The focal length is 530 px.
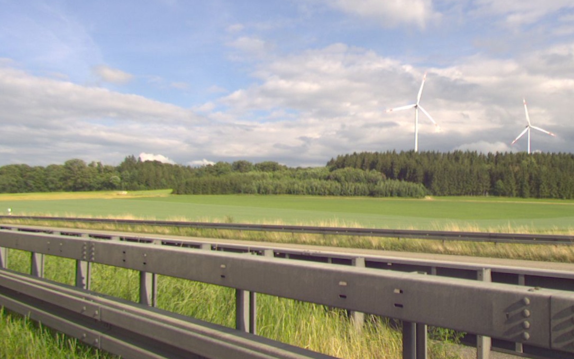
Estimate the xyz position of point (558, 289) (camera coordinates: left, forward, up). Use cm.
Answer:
(-518, 942, -203)

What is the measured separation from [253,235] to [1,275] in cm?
2016

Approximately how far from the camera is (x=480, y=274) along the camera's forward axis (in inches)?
465

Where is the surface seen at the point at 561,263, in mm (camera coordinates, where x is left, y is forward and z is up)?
(-7806, 14040, -2306)

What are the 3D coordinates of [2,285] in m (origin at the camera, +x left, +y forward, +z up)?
(2.84, 5.81, -1.04)

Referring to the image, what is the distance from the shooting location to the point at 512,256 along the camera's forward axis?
1537 cm

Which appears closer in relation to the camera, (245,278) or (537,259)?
(245,278)

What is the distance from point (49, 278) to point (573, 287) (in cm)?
884

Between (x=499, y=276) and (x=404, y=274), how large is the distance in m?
2.17

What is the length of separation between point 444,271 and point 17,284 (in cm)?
951

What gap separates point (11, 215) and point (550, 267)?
53451mm

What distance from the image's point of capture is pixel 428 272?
12.4 metres

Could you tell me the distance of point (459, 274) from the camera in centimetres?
1173

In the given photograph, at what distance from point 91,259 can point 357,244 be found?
16.6 m

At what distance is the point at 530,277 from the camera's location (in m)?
11.1

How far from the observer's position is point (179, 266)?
15101 mm

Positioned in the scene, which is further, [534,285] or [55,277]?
[534,285]

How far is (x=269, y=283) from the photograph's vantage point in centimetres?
1151

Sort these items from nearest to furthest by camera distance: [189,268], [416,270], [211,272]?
1. [416,270]
2. [211,272]
3. [189,268]

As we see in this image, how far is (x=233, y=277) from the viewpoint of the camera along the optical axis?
12508 millimetres

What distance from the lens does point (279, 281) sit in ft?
38.3

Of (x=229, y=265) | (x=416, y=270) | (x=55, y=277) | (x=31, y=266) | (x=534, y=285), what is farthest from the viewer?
(x=416, y=270)

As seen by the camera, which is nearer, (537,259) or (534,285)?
(534,285)
